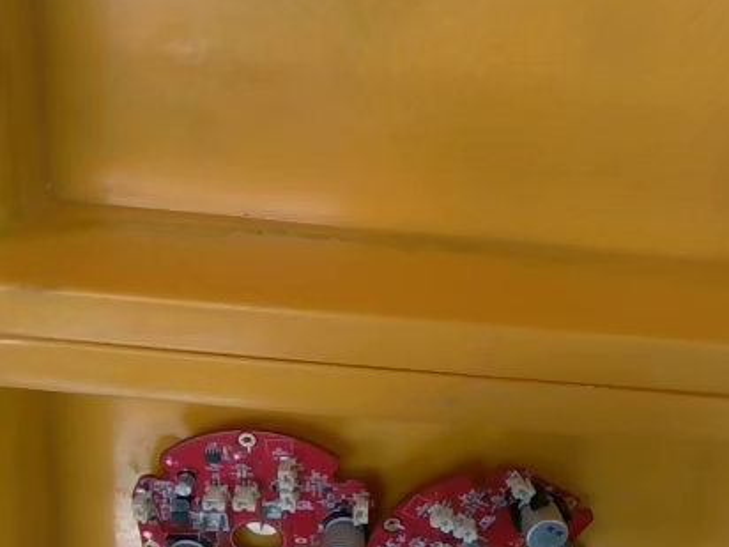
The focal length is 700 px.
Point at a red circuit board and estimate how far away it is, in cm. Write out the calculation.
Location: (229, 471)
Endpoints: (144, 476), (320, 534)
Span in pixels = √((320 − 144)² + (534 − 476)²) = 185 px
Physical span ≈ 7.0 cm
Depth = focal length × physical span / span in pixels = 700 × 7.0 / 185 = 26.5 cm
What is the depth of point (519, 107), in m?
0.231
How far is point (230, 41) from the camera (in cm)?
22.4
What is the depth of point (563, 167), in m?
0.237
